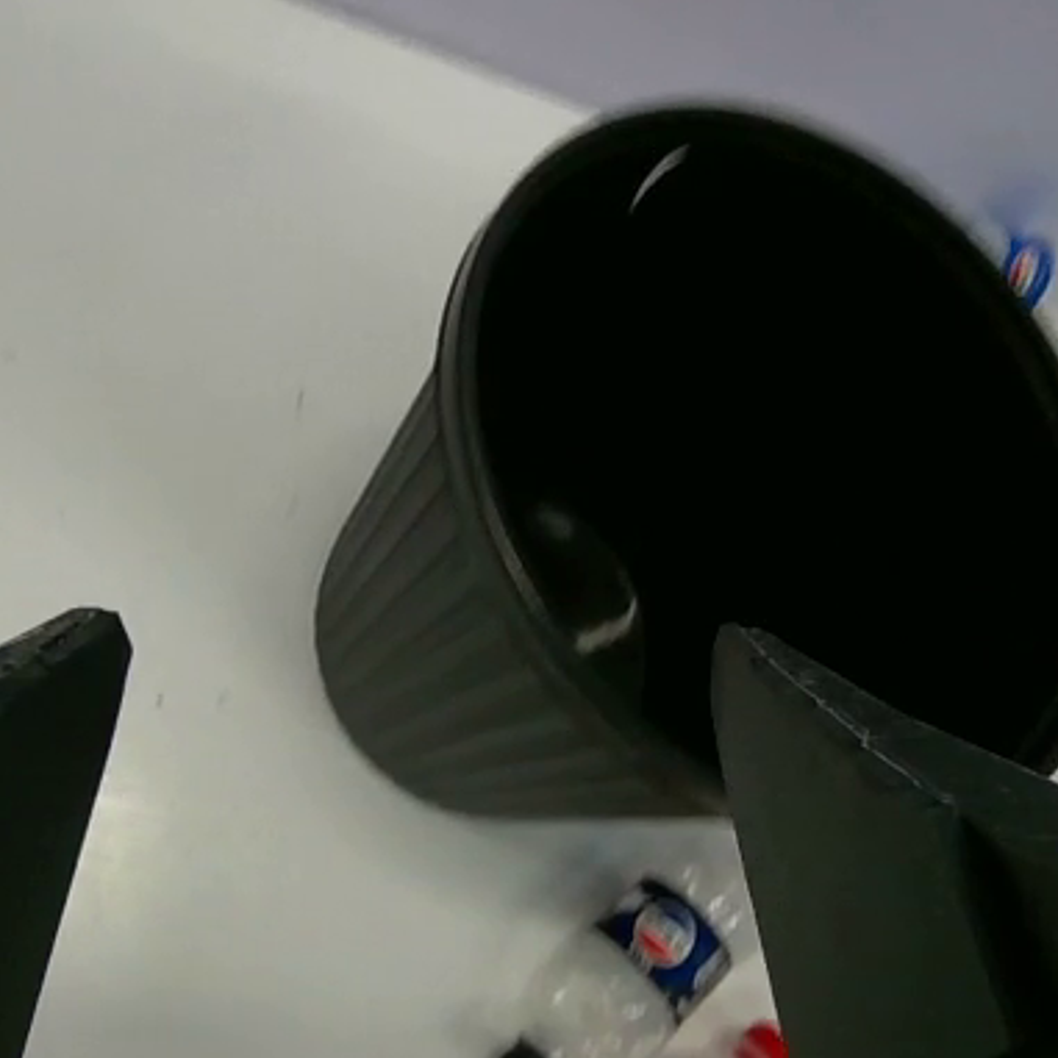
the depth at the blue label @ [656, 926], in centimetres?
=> 48.8 cm
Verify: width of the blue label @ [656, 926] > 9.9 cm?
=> no
